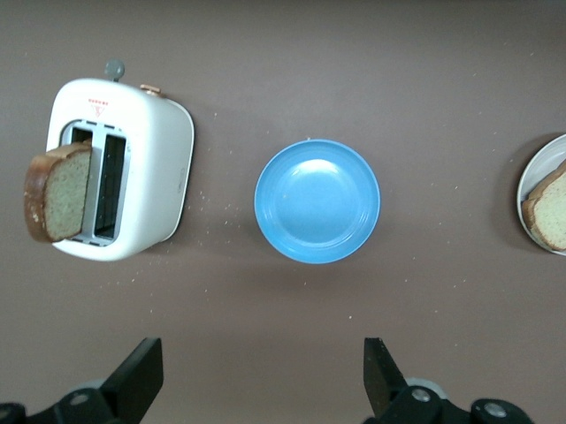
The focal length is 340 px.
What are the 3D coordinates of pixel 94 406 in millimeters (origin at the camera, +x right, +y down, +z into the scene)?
(-56, 56, 100)

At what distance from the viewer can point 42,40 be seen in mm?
546

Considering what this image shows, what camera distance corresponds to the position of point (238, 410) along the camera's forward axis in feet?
2.084

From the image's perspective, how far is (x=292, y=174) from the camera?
556 millimetres

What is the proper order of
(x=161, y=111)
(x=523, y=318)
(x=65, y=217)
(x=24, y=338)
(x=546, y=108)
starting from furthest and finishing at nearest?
(x=24, y=338) > (x=523, y=318) > (x=546, y=108) > (x=161, y=111) > (x=65, y=217)

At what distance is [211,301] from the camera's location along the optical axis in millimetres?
605

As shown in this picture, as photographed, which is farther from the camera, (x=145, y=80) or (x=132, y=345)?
(x=132, y=345)

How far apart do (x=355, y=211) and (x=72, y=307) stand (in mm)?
535

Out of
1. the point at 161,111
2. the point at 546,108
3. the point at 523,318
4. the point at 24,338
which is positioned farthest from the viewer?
the point at 24,338

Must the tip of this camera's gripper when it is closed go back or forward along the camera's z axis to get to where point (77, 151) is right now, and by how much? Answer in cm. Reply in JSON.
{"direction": "forward", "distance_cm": 22.1}

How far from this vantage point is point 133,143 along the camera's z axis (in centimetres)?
40.4

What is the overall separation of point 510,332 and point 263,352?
0.434 meters

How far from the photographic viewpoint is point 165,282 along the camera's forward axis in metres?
0.603

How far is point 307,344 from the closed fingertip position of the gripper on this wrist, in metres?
0.477

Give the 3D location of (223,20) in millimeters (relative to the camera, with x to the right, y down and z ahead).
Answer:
(-98, -305, 531)

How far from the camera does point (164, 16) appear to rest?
53.4 cm

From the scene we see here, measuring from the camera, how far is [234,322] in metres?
0.609

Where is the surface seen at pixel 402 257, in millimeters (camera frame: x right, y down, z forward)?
(197, 71, 577)

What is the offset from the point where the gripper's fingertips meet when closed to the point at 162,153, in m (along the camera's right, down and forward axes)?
(-0.148, -0.142, 0.274)

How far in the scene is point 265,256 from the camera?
588 millimetres

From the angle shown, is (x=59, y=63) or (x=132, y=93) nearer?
(x=132, y=93)

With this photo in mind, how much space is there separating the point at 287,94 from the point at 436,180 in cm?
27.8

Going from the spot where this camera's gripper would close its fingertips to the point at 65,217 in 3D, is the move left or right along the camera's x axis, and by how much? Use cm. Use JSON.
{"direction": "left", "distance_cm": 24.1}

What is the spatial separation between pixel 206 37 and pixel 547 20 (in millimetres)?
518

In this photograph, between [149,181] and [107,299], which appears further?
[107,299]

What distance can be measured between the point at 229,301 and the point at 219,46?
0.424 meters

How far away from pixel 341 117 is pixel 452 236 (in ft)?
0.880
